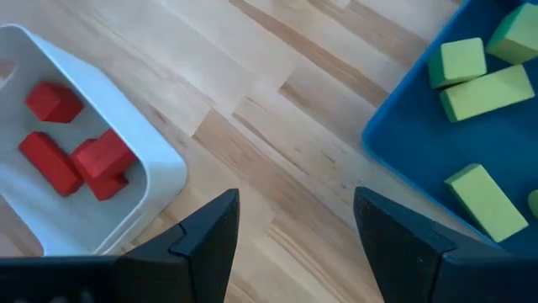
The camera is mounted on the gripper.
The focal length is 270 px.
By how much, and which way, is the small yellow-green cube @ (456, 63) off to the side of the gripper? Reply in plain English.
Approximately 133 millimetres right.
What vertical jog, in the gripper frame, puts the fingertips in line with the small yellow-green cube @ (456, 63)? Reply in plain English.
Target offset 47 millimetres up.
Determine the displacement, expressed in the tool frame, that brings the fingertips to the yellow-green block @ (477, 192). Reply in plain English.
Move 160 millimetres right, 55 millimetres down and 105 millimetres forward.
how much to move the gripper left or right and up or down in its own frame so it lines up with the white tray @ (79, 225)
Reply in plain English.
The sideways and vertical offset from the gripper's axis to the white tray @ (79, 225) is 214 millimetres left and 115 millimetres down.
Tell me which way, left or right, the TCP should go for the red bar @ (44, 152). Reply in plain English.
Going by the photo, left.
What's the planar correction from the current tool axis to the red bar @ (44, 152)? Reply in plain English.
The alignment correction needed for the red bar @ (44, 152) in the end effector's frame is 258 millimetres left and 46 millimetres down.
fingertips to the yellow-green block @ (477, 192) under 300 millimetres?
yes
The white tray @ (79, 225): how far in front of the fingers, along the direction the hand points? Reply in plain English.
140 millimetres or so.
